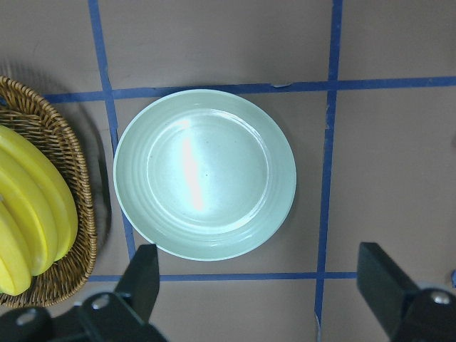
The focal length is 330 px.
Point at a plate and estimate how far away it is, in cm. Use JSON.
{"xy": [204, 169], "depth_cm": 37.3}
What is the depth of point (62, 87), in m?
0.353
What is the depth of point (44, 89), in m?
0.355
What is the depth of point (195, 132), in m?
0.358
